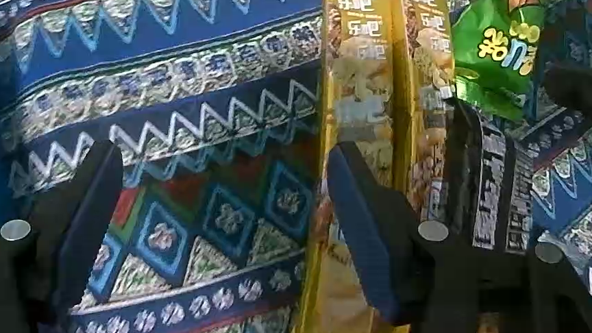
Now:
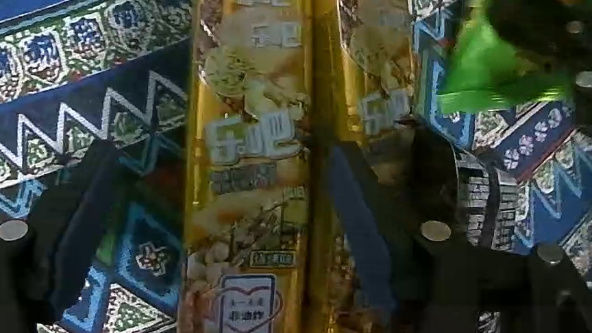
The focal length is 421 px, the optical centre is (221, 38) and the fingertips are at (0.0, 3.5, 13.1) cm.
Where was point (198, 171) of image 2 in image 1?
[330, 138]
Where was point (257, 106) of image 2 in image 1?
[362, 93]
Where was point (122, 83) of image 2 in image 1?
[274, 86]
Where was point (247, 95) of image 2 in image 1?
[356, 86]
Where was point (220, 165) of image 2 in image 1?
[342, 125]
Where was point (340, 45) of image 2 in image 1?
[407, 57]
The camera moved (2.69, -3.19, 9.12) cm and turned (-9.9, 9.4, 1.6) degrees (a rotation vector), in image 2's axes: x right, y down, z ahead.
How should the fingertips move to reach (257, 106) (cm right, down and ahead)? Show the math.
Match in image 1: (362, 93)
Lens distortion: small
Without the rotation = (362, 93) rotated by (9.9, -9.4, -1.6) degrees = (288, 16)
Disparity in y = 16 - 106 = -90 px
Pixels from centre = 16 - 38 = -22 px
Depth = (focal length * move down - pixels from centre * move ahead) / disparity = (421 * (-3.19) - (-22) * 9.12) / (-90) = (-1342.99 - (-200.64)) / (-90) = -1142.35 / (-90) = 12.7 cm
Right of the camera = (x - centre x) * depth / focal length = (257 - 221) * 12.7 / 421 = 1.1 cm
Down from the camera = (y - centre y) * depth / focal length = (106 - 38) * 12.7 / 421 = 2.1 cm
From the fingertips = (right, down, depth) - fingertips = (1.1, 2.1, 12.7) - (0.0, 3.5, 13.1) = (1.1, -1.4, -0.4) cm
Between the fingers? maybe
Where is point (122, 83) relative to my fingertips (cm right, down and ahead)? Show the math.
Match in image 1: (274, 86)
Lens distortion: small
Without the rotation = (274, 86) rotated by (9.9, -9.4, -1.6) degrees = (205, 12)
Disparity in x = 205 - 122 = 83 px
Pixels from centre = 205 - 221 = -16 px
Depth = (focal length * move right - pixels from centre * move ahead) / disparity = (421 * 2.69 - (-16) * 9.12) / 83 = (1132.49 - (-145.92)) / 83 = 1278.41 / 83 = 15.4 cm
Right of the camera = (x - centre x) * depth / focal length = (122 - 221) * 15.4 / 421 = -3.6 cm
Down from the camera = (y - centre y) * depth / focal length = (83 - 38) * 15.4 / 421 = 1.6 cm
From the fingertips = (right, down, depth) - fingertips = (-3.6, 1.6, 15.4) - (0.0, 3.5, 13.1) = (-3.6, -1.9, 2.3) cm
Between the fingers? no
